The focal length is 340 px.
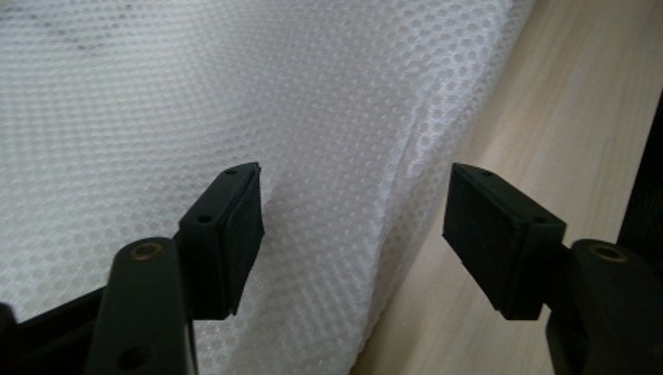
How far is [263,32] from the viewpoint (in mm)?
151

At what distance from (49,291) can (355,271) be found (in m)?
0.10

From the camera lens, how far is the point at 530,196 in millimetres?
140

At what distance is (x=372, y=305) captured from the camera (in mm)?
123

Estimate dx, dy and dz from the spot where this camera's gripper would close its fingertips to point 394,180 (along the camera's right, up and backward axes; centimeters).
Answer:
(1.4, 0.5, -1.6)

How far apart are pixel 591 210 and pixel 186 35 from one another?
0.619ft

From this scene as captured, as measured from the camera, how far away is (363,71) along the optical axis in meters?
0.14

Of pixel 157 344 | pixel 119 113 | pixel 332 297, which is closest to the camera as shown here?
pixel 157 344

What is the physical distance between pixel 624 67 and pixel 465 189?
0.442ft

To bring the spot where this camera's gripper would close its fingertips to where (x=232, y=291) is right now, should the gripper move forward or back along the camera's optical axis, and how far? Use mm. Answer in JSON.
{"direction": "back", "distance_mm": 35}

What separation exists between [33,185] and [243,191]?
3.98 inches

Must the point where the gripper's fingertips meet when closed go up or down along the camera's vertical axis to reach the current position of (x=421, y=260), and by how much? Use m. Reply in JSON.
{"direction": "down", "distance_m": 0.026}

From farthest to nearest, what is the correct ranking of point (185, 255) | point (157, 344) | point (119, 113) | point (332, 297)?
point (119, 113) → point (332, 297) → point (185, 255) → point (157, 344)

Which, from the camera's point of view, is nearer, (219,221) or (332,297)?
(219,221)

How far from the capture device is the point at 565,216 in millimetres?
139

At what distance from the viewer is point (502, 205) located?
0.250 ft

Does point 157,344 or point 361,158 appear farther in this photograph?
point 361,158

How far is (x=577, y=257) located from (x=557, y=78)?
12.3 centimetres

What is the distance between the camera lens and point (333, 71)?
0.477 ft

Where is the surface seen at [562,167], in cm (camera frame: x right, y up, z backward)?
(9.8, 0.8, -14.4)

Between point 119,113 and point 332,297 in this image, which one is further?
point 119,113

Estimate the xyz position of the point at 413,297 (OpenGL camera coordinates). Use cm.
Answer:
(3.1, -4.1, -12.7)

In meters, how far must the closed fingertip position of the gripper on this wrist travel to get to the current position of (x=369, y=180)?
0.02

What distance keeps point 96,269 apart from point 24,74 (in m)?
0.10

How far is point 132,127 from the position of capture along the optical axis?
0.454 ft

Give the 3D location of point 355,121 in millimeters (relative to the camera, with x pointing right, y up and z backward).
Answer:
(10, 27, -139)

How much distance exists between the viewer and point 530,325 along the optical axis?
12.7 centimetres
